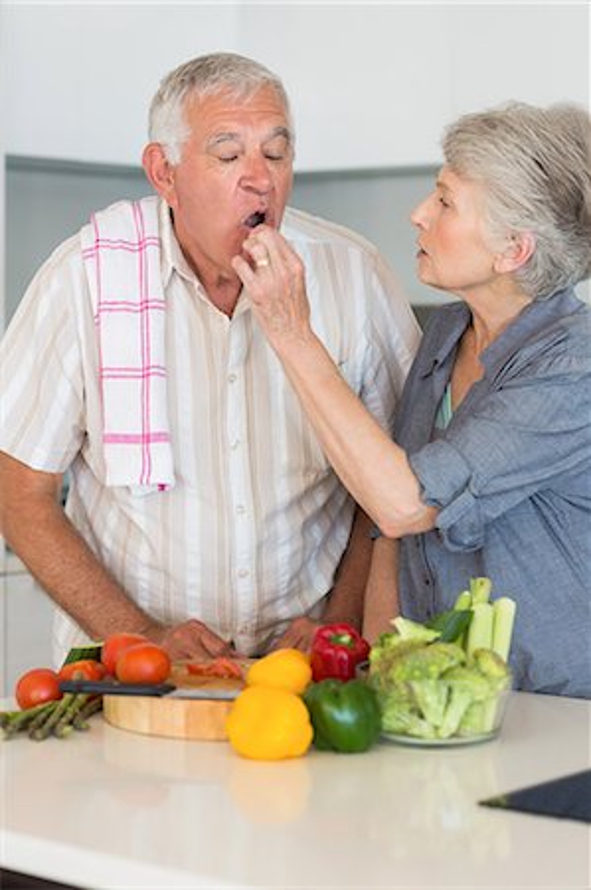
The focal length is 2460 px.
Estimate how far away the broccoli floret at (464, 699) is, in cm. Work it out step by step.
Endpoints: (460, 667), (460, 736)
Physical size ~ 6.7 cm
Size in the image = 736 - 667 = 69 px
Depth = focal length * physical size / size in the image = 2460 * 6.7 / 69 = 238.9 cm
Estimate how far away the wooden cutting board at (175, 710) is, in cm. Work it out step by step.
Endpoints: (103, 696), (229, 710)
Physical size ~ 12.9 cm
Size in the image = sqrt((229 - 103)**2 + (710 - 696)**2) = 127 px
Depth = focal length * physical size / size in the image = 2460 * 12.9 / 127 = 249.9 cm
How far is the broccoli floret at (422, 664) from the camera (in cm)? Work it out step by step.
Endpoints: (388, 669), (465, 658)
Physical size ~ 7.6 cm
Size in the image = sqrt((465 - 388)**2 + (669 - 658)**2) = 78 px
Depth = focal length * physical size / size in the image = 2460 * 7.6 / 78 = 239.7 cm
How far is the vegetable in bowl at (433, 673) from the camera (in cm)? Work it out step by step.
Endpoints: (473, 579), (472, 744)
Physical size ~ 16.2 cm
Size in the image = sqrt((473 - 472)**2 + (744 - 579)**2) = 165 px
Depth = focal length * physical size / size in the image = 2460 * 16.2 / 165 = 241.5 cm
